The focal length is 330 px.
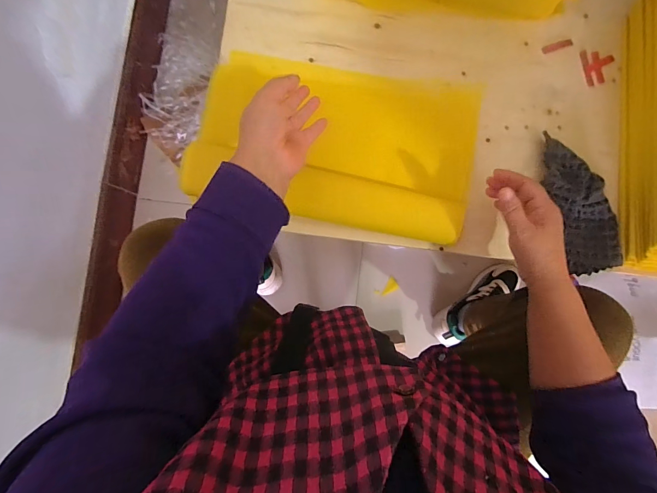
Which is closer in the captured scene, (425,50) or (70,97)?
(425,50)

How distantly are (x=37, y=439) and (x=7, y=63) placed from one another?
649 millimetres

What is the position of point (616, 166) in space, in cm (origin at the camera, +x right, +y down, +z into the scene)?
(40.5, -11.1, 44.4)

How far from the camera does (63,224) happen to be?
0.716 metres

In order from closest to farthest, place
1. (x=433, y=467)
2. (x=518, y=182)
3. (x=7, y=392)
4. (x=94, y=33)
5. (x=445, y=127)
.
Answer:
(x=433, y=467), (x=518, y=182), (x=445, y=127), (x=7, y=392), (x=94, y=33)

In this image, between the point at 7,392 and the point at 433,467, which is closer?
the point at 433,467

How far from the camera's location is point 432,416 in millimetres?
245

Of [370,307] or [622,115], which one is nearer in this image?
[622,115]

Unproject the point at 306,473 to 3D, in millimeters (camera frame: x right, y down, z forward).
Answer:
(-13, 140, 204)

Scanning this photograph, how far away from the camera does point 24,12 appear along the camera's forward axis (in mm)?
600

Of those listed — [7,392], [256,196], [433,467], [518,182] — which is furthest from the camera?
[7,392]

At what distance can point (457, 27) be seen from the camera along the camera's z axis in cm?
47.5

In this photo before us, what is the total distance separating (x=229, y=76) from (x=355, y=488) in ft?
1.602

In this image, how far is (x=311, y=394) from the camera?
10.44 inches

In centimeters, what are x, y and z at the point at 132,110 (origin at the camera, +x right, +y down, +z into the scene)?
(-47.6, -33.3, 86.4)

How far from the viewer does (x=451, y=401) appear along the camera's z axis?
275 millimetres

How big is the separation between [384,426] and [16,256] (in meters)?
0.730

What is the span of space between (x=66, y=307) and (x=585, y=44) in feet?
3.429

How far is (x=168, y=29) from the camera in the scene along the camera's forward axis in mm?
930

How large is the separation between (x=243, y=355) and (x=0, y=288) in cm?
50.6

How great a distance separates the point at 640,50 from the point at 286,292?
78.2 cm

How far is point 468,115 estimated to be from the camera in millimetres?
436

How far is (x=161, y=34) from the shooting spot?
0.922m
